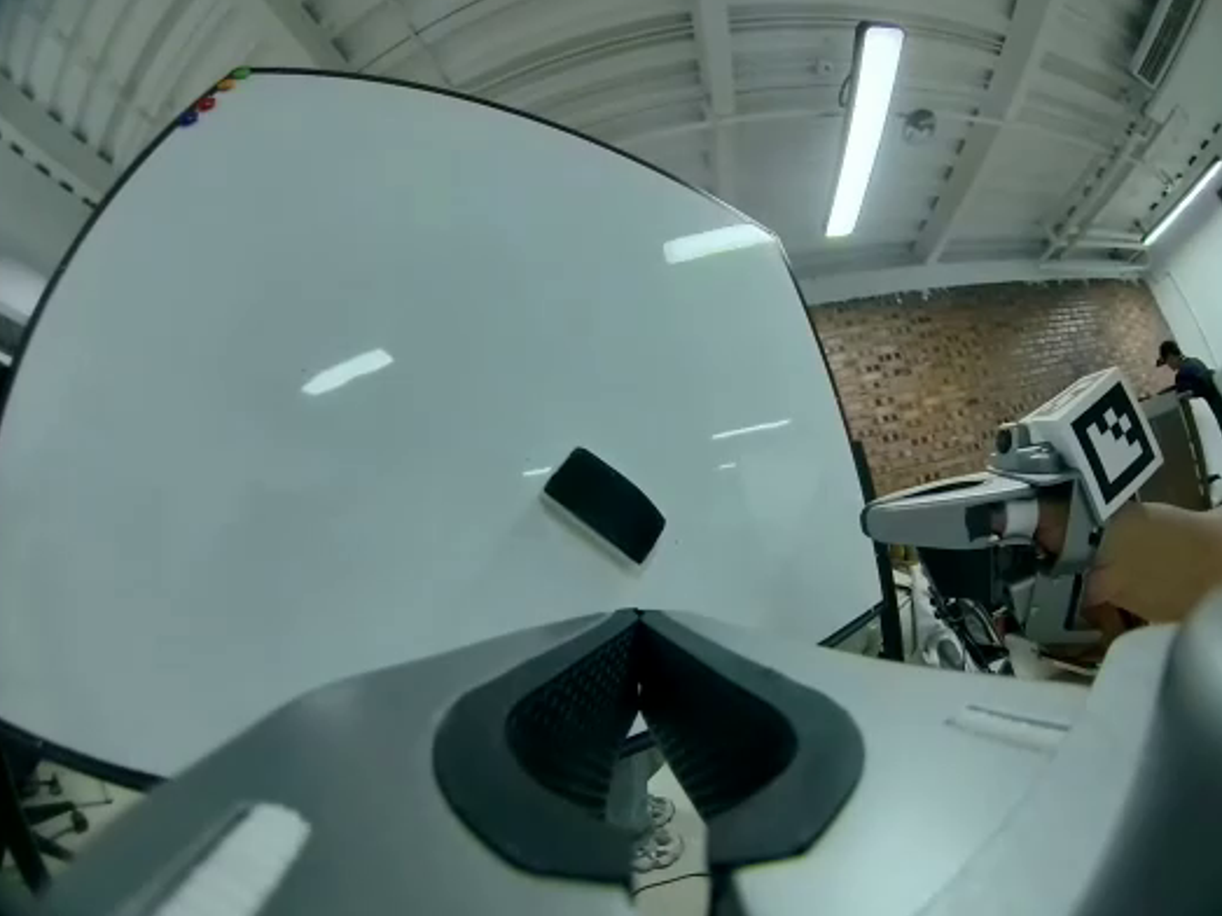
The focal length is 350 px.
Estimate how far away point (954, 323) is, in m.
2.461
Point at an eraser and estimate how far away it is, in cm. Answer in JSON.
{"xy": [606, 505], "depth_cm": 32.8}
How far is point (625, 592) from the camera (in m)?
0.322
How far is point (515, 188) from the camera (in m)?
0.420
